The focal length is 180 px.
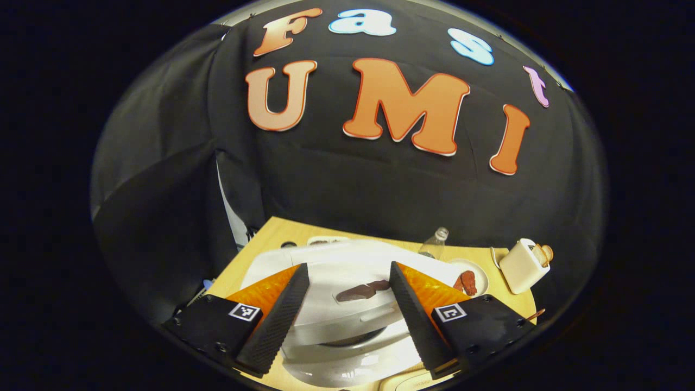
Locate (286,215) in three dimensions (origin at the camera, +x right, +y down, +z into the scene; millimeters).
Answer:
(-296, 103, 802)

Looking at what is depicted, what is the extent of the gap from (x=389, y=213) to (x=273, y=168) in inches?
20.26

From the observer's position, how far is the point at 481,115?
379 millimetres

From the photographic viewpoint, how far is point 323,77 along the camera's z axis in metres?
0.42

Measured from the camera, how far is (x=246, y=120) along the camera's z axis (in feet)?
1.94

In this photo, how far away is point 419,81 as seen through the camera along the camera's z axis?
371 millimetres

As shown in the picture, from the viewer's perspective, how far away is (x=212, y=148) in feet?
2.03

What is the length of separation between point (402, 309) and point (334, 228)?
2.174 feet

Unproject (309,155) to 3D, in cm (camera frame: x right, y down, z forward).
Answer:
(-13.3, -16.7, 58.8)

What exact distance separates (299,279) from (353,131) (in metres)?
0.49

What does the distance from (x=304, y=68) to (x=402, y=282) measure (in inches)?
25.30

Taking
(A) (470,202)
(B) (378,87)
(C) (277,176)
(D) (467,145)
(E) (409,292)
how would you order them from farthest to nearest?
(C) (277,176)
(A) (470,202)
(D) (467,145)
(B) (378,87)
(E) (409,292)

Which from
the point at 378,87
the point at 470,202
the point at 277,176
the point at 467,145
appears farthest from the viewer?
the point at 277,176

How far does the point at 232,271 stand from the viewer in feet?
1.30

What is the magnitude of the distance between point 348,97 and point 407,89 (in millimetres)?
180

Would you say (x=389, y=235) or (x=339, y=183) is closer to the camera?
(x=339, y=183)

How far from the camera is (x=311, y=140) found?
55.5cm

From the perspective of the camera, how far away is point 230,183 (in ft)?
2.48

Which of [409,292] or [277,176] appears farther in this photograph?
[277,176]

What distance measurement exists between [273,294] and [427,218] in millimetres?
639

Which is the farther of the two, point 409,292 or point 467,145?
point 467,145

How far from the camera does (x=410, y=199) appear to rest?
589mm

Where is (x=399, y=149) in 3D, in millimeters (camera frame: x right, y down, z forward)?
(162, -170, 505)
